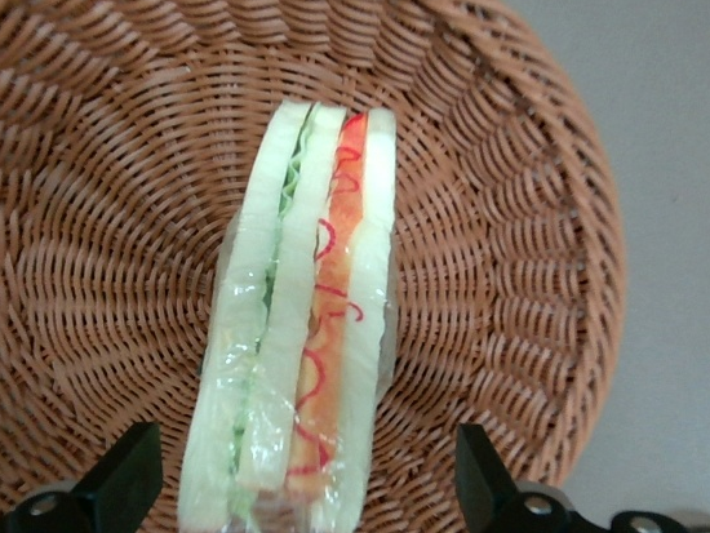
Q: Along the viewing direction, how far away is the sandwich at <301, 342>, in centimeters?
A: 14.2
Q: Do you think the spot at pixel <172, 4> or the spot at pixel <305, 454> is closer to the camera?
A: spot at pixel <305, 454>
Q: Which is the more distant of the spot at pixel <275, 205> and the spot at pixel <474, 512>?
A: spot at pixel <275, 205>
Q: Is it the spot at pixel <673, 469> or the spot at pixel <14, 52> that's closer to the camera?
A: spot at pixel <14, 52>
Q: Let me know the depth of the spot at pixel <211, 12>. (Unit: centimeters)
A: 19.3
